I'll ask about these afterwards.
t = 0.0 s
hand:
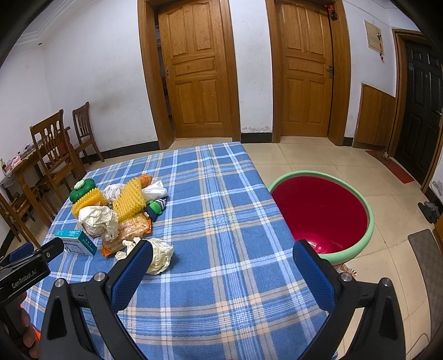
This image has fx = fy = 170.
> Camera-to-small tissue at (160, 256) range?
0.19 meters
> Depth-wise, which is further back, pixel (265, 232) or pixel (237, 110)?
pixel (237, 110)
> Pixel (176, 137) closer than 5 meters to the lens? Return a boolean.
true
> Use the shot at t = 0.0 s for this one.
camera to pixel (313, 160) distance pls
1.48 meters
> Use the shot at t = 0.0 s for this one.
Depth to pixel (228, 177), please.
0.36 meters
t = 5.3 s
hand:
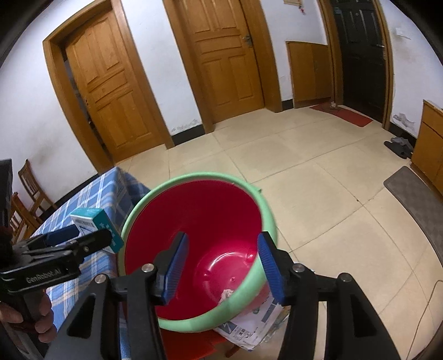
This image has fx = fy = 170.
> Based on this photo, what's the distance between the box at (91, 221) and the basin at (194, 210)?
0.22 meters
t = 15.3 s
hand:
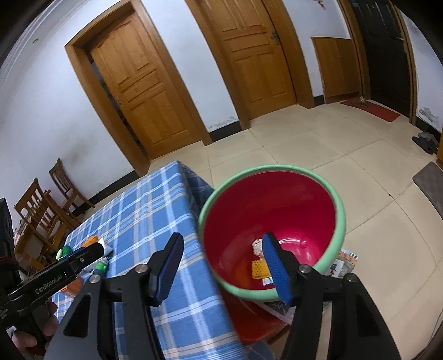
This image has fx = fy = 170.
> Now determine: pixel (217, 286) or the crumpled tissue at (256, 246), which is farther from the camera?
the crumpled tissue at (256, 246)
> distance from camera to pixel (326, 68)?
1.31 meters
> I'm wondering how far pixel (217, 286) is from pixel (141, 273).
0.14 meters
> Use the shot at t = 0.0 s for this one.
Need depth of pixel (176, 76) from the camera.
1.66 meters
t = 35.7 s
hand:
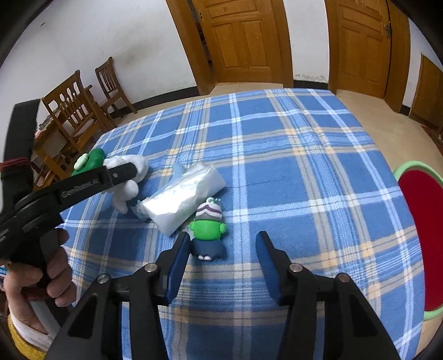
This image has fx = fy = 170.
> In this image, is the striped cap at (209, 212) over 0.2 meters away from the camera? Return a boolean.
false
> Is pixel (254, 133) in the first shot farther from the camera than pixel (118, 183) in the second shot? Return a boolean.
true
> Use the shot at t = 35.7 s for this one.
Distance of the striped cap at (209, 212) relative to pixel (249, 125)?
0.14 meters
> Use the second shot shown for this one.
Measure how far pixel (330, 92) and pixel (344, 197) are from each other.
1.94 meters
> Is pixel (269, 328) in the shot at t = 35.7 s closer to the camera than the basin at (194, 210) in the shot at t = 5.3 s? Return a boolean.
true
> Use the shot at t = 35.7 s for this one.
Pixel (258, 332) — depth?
0.09 meters
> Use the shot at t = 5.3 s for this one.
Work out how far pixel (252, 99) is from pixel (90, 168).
2.13 meters
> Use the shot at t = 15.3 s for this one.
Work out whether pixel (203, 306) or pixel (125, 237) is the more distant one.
pixel (125, 237)
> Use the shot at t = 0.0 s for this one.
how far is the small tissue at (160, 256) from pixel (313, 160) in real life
1.66 meters
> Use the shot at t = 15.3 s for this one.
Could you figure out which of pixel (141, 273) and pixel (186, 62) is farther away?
pixel (186, 62)
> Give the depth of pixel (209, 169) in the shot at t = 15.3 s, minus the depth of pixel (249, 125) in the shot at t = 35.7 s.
1.24 meters
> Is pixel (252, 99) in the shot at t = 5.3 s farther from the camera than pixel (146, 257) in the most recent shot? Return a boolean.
true
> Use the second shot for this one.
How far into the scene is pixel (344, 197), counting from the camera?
0.77 meters
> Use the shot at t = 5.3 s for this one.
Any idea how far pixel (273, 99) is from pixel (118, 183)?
1.94 meters
